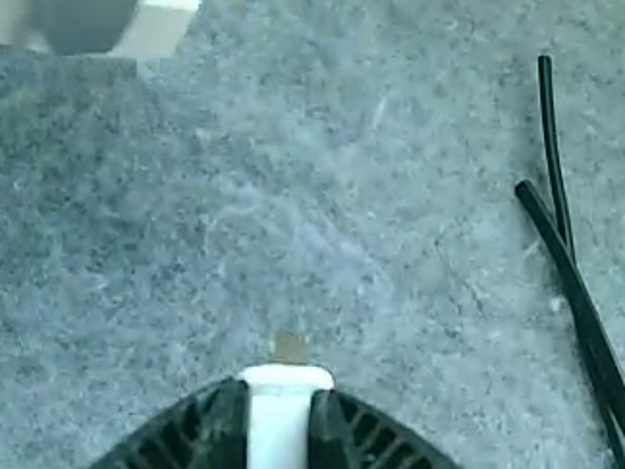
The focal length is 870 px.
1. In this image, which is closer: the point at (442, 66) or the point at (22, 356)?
the point at (22, 356)
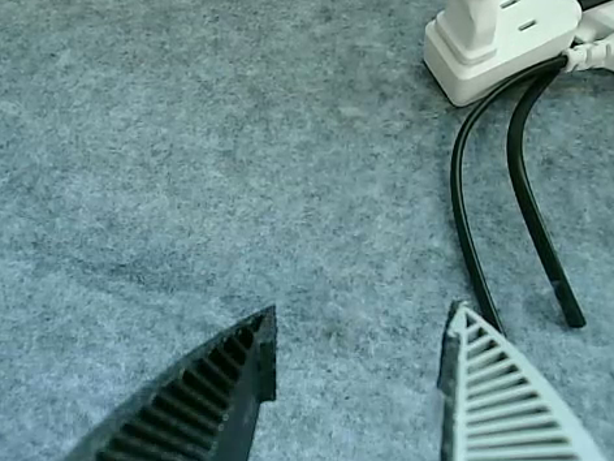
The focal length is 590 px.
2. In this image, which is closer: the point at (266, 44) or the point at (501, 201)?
the point at (501, 201)
